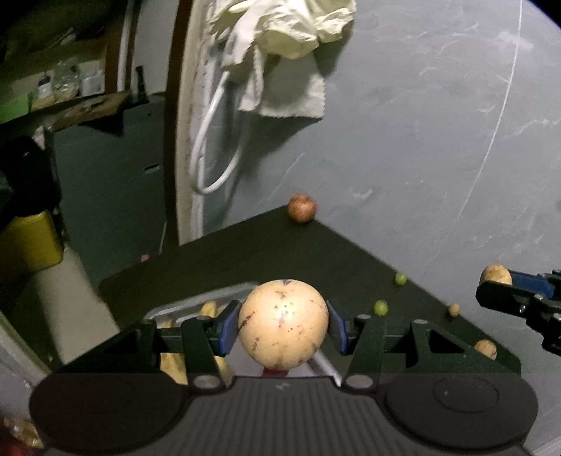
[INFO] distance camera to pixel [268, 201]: 70 cm
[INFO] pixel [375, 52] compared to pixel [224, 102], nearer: Pixel [375, 52]
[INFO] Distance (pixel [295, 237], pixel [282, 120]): 28 cm
